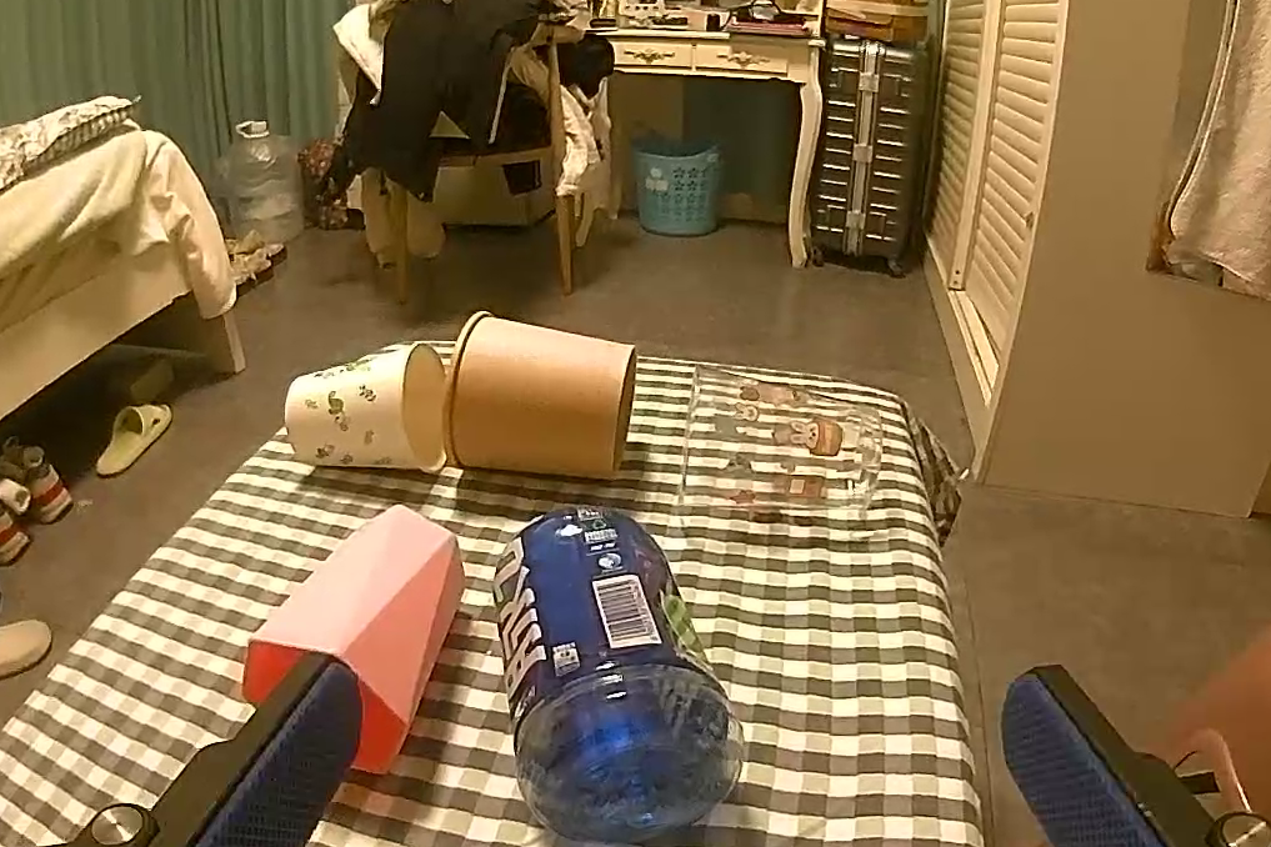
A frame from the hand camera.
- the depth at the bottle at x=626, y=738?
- That's 212 mm.
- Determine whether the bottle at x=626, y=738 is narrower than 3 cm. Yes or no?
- no
